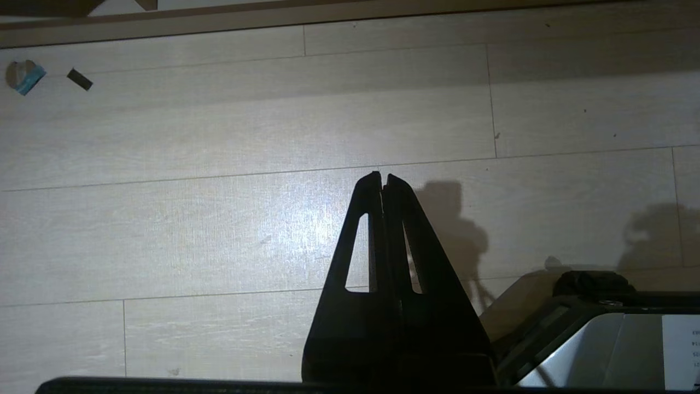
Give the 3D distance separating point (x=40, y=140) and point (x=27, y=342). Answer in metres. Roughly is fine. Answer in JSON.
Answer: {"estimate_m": 0.35}
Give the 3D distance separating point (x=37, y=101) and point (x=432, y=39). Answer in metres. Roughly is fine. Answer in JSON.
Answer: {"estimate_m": 0.69}
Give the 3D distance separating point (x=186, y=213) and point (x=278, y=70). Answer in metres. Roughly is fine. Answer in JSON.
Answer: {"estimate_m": 0.29}
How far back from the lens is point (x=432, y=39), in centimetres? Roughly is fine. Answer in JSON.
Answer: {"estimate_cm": 60}
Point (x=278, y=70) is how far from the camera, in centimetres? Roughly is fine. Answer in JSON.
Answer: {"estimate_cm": 61}
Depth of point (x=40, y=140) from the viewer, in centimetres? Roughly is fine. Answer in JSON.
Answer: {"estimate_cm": 62}
